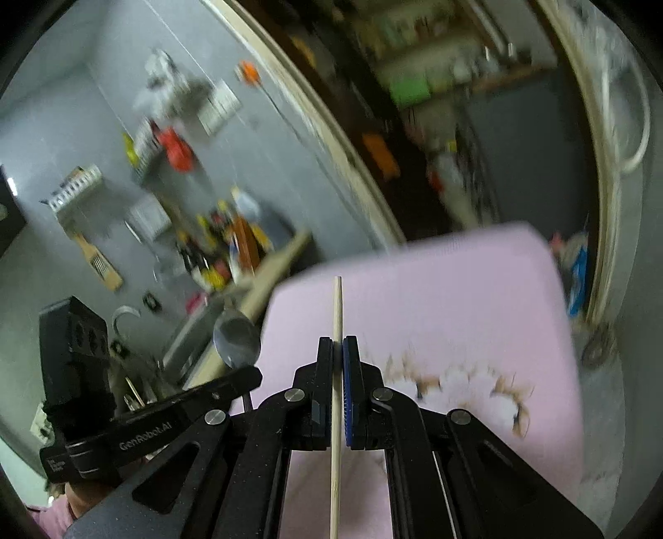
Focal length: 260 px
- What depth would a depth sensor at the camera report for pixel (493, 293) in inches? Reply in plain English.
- About 10.1 inches from the camera.
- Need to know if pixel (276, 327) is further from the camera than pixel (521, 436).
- Yes
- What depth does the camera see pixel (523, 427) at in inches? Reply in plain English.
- Maybe 5.5 inches.
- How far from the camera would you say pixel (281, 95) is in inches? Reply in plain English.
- Close to 20.5 inches.
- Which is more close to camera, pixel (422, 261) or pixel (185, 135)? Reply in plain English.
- Pixel (422, 261) sits closer.
